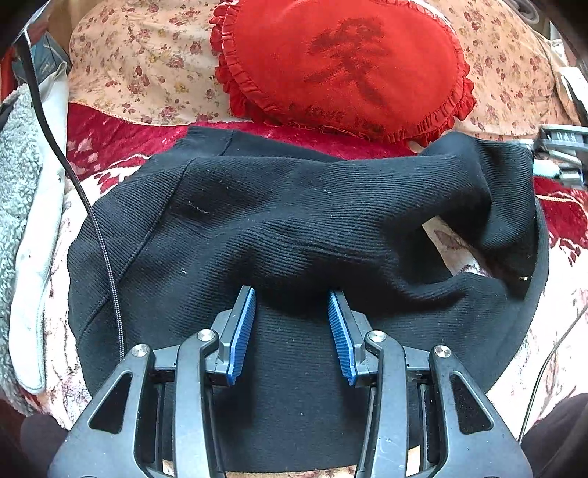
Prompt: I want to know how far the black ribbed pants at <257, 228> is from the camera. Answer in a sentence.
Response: The camera sees the black ribbed pants at <257, 228> at a depth of 4.6 in.

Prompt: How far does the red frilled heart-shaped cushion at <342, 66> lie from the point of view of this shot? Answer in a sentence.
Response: Seen from the camera, the red frilled heart-shaped cushion at <342, 66> lies at a depth of 8.4 in.

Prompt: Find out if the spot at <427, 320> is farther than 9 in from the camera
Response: no

